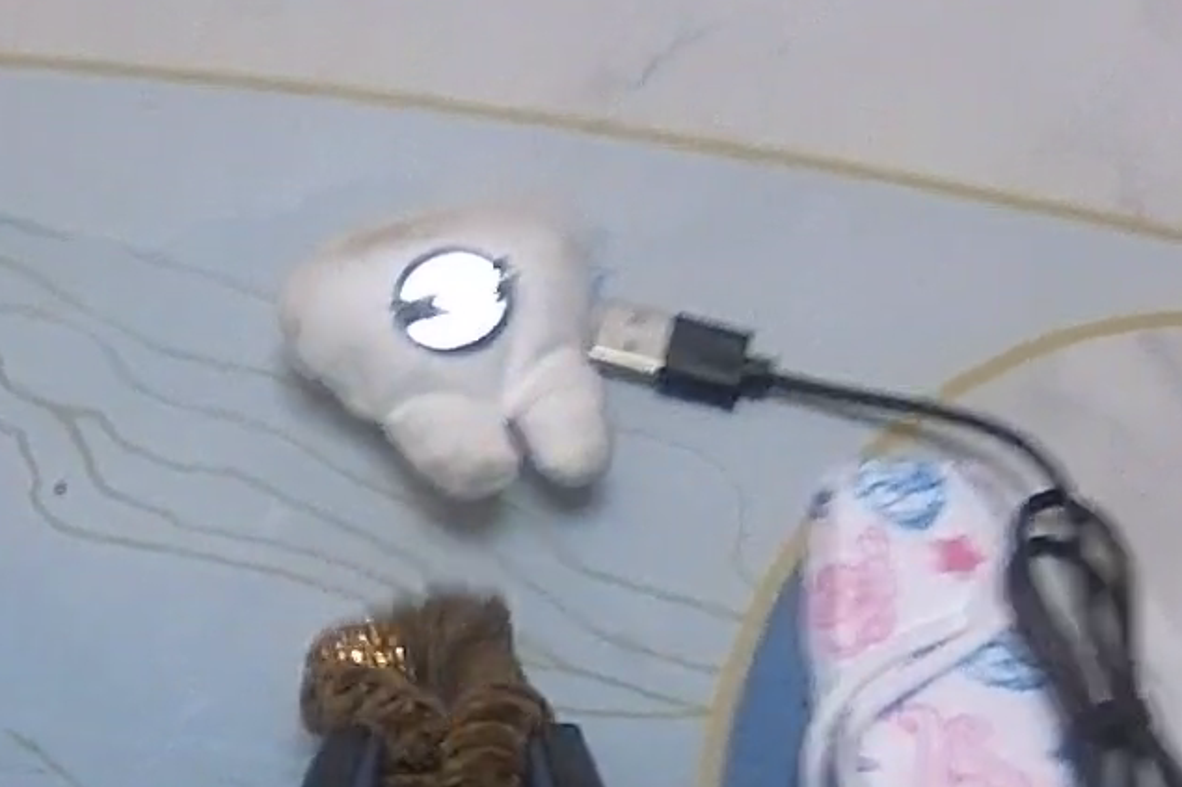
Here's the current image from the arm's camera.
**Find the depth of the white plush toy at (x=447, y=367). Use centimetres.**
21.9

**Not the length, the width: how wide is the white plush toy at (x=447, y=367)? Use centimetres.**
4.8

